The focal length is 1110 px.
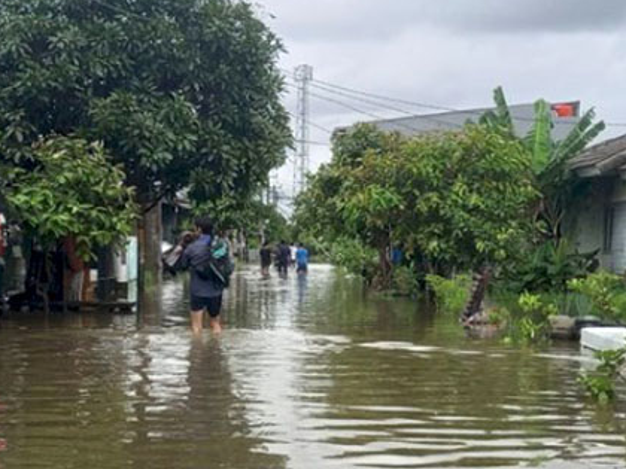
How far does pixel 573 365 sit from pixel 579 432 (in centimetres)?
415

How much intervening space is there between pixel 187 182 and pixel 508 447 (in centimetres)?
1556

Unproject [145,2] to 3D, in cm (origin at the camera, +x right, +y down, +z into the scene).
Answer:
(-340, -471, 2228)

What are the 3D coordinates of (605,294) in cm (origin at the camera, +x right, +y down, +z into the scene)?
(253, 52, 975)

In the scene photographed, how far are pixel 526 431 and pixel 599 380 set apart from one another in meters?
1.39

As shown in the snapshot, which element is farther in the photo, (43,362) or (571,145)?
(571,145)

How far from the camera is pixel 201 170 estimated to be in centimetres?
2187

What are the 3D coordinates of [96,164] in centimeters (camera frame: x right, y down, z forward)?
(-375, -121, 1897)

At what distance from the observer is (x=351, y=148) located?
96.7 feet

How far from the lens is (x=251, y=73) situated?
2272 centimetres

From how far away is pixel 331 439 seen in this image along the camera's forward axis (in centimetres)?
741

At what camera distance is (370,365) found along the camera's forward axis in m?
11.8

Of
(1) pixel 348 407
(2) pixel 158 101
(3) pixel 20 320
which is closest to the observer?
(1) pixel 348 407

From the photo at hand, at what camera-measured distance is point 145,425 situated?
309 inches

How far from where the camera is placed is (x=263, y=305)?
23.5 m

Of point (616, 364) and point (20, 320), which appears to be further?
point (20, 320)

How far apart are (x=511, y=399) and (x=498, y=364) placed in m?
2.65

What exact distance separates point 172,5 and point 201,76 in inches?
63.2

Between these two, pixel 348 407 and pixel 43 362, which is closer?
pixel 348 407

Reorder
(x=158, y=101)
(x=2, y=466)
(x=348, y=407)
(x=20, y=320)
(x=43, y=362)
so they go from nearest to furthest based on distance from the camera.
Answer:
1. (x=2, y=466)
2. (x=348, y=407)
3. (x=43, y=362)
4. (x=20, y=320)
5. (x=158, y=101)

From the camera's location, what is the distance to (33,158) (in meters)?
20.0

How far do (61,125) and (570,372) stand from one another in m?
13.0

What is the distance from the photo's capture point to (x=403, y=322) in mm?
18757
